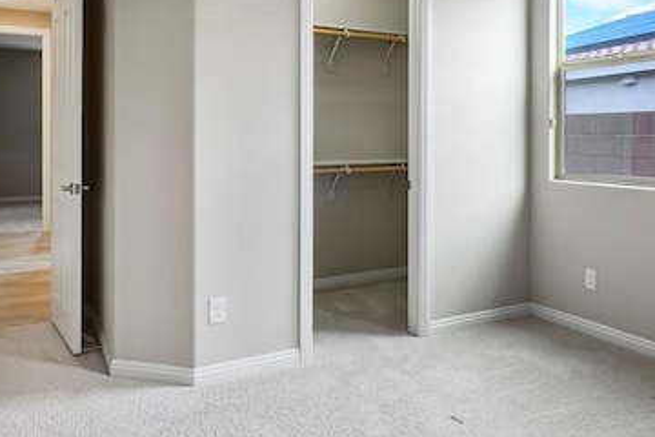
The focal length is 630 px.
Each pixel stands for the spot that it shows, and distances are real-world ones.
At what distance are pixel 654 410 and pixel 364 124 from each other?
112 inches

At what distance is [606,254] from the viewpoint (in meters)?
3.43

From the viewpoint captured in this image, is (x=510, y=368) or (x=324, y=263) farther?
(x=324, y=263)

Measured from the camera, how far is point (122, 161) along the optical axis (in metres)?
3.04

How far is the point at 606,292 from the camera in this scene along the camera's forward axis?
11.3 ft

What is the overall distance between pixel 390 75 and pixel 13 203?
7945 millimetres

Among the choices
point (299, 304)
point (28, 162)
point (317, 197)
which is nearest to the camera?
point (299, 304)

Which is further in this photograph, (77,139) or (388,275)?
(388,275)

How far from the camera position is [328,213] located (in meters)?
4.73

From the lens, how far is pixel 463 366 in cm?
317

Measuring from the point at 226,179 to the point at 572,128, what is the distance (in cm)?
209

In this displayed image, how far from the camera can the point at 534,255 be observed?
397 cm

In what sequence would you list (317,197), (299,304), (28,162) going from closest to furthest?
1. (299,304)
2. (317,197)
3. (28,162)

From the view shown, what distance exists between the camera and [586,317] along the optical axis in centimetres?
362

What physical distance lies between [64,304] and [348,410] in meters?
1.80

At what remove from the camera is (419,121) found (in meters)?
3.53

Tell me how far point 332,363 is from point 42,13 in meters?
5.76

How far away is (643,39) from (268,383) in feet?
8.49

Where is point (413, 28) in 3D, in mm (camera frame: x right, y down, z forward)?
(494, -1085, 3488)

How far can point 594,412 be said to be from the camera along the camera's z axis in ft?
8.59

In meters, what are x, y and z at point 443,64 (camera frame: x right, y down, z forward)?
(0.67, -0.89, 3.54)

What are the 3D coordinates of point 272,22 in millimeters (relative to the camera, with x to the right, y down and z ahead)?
(-268, -958, 3039)

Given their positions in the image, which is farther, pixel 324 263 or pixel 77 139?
pixel 324 263
